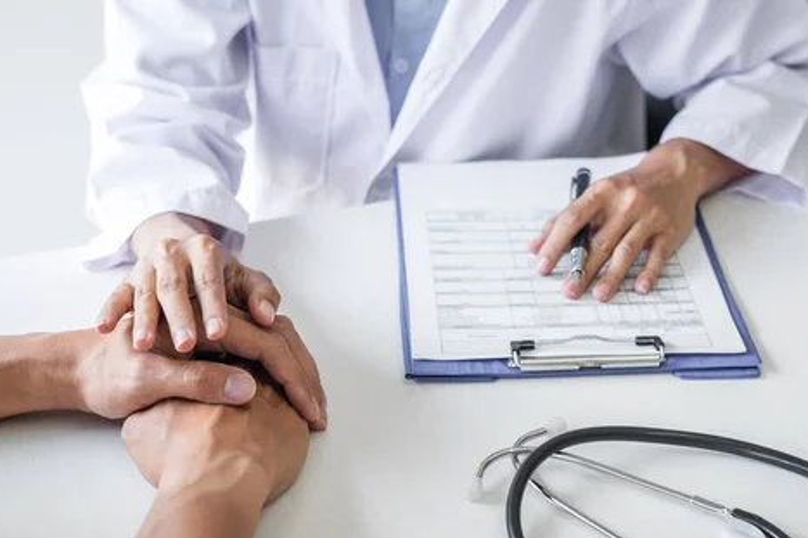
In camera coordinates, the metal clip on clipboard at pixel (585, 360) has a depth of 116.9 cm.
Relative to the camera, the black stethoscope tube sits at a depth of 103.7 cm.
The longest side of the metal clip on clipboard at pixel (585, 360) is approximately 10.2 cm.
